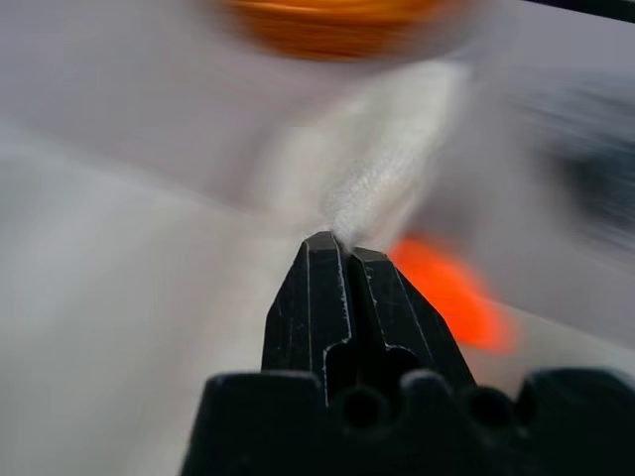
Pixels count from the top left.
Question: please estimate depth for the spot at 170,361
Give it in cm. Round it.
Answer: 19 centimetres

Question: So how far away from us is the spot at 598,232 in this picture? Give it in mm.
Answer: 221 millimetres

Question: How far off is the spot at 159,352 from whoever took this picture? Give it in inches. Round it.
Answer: 7 inches

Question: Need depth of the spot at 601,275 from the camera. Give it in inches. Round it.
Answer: 8 inches

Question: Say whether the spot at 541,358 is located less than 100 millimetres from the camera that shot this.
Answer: no

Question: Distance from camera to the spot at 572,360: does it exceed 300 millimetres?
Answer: no

